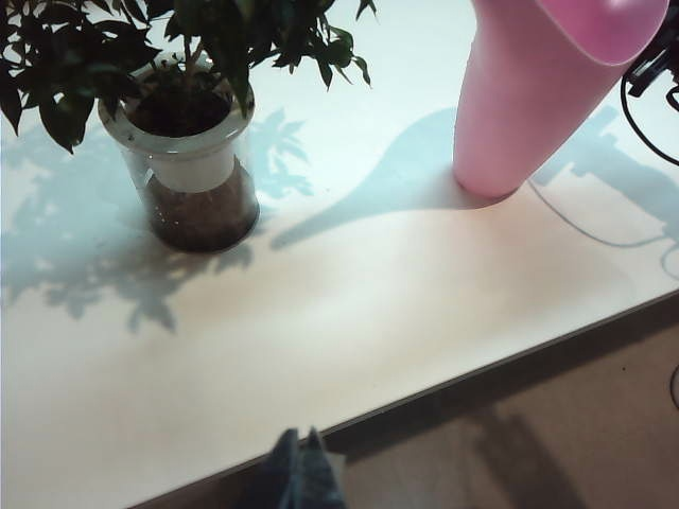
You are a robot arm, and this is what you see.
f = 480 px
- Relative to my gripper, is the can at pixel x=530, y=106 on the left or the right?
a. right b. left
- a
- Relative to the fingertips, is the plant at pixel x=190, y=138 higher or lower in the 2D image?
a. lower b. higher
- b
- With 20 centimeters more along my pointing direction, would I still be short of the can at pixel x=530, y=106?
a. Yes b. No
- a
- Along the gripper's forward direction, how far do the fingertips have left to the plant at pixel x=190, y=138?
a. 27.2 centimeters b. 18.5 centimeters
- a
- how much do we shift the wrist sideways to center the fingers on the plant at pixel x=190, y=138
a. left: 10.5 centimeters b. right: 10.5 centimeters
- a
